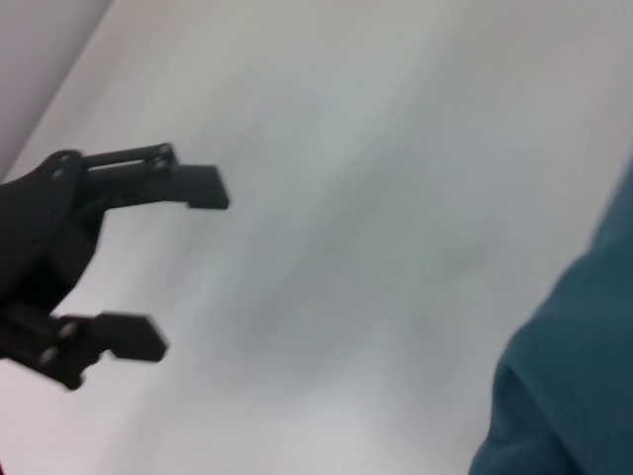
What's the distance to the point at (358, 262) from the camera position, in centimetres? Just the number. 31.6
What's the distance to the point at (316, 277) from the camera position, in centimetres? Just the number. 32.9
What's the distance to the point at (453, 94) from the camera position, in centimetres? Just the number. 32.5
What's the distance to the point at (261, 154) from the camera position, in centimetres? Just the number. 39.1
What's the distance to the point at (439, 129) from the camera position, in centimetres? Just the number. 32.1
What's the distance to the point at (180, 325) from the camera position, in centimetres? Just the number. 38.0
